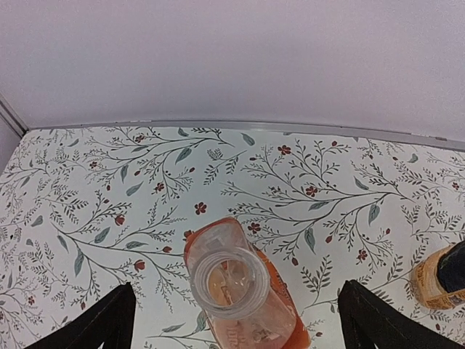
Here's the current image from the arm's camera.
- Along the tool's pointing axis, how far past the tip is the bottle at pixel x=240, y=289 (inches)? A rough figure will do. Say it as you would aloud.
- one inch
